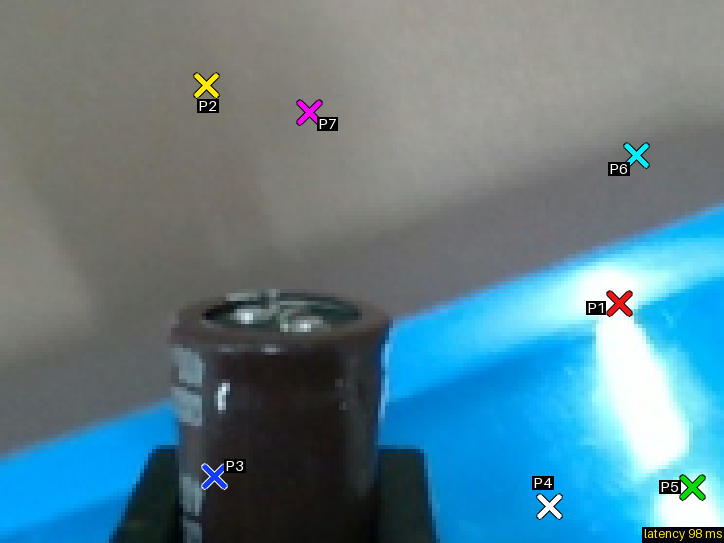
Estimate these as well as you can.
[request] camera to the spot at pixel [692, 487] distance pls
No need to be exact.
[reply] 0.25 m.
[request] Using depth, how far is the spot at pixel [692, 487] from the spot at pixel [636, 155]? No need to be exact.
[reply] 0.08 m.
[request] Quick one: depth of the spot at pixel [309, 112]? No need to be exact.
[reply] 0.23 m.
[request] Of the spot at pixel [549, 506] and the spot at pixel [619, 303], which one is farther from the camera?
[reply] The spot at pixel [549, 506].
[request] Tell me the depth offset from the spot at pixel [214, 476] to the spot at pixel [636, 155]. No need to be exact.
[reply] 0.09 m.
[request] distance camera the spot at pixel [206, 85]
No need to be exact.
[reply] 0.22 m.
